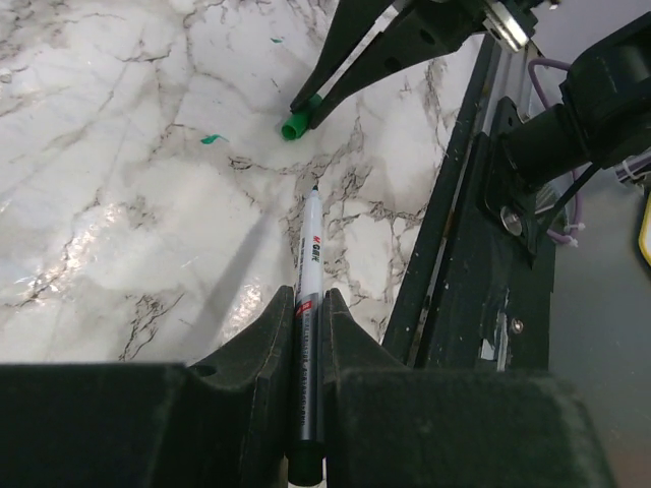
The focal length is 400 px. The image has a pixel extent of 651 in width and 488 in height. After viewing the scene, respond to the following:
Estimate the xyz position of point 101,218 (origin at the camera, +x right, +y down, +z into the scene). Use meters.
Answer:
(-0.094, -0.013, 0.163)

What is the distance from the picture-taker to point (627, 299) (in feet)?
1.543

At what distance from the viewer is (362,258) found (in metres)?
0.243

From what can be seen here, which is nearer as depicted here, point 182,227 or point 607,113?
point 182,227

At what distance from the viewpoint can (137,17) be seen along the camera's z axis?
208mm

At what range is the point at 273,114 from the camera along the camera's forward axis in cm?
24.1

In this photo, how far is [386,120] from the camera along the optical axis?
31.0 centimetres

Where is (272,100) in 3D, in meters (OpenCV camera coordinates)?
(-0.035, -0.092, 0.245)

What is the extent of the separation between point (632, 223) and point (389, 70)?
0.584 m

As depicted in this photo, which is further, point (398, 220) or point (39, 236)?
point (398, 220)

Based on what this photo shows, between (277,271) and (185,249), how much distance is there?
0.047 metres

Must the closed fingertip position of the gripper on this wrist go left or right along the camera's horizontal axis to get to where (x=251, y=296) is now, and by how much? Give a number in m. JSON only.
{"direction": "left", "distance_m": 0.030}

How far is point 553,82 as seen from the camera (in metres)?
0.607

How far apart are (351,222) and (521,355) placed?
0.173 m

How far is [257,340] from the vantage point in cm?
9.4

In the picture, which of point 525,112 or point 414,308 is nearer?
point 414,308

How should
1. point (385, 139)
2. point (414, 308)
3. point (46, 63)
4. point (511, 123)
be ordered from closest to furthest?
point (46, 63) < point (414, 308) < point (385, 139) < point (511, 123)

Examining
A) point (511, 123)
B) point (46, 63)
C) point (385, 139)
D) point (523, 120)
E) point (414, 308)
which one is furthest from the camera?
point (523, 120)

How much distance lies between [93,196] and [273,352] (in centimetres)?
12.3

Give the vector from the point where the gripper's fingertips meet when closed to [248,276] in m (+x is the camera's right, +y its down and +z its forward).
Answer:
(-0.032, -0.006, 0.045)

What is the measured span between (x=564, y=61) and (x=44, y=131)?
68.4 cm

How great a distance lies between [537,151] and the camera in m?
0.369

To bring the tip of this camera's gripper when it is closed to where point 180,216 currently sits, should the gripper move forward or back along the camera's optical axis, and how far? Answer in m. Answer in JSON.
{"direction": "forward", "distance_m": 0.035}

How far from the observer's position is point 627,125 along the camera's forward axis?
0.301 meters

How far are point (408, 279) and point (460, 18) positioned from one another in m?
0.161

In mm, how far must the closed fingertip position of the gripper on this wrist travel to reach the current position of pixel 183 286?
62

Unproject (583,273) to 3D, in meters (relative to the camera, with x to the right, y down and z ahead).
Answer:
(0.273, 0.027, 0.422)
